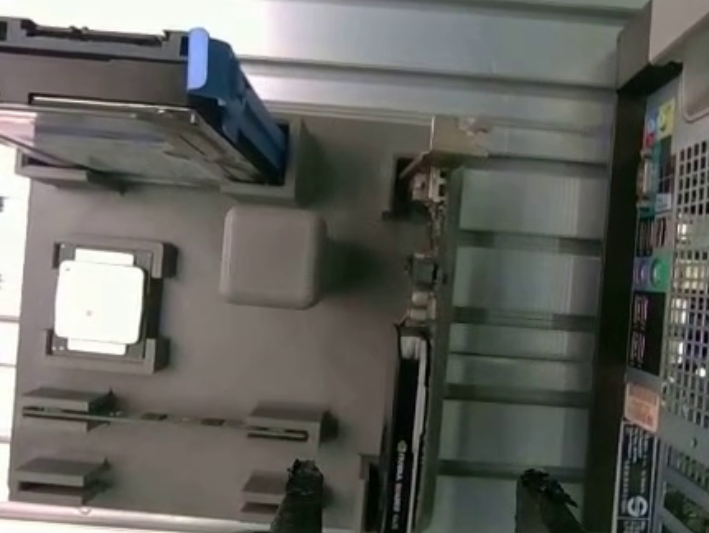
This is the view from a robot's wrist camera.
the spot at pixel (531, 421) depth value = 33 centimetres.
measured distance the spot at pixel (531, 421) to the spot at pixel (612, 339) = 6 centimetres.
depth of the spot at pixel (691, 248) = 25 centimetres.
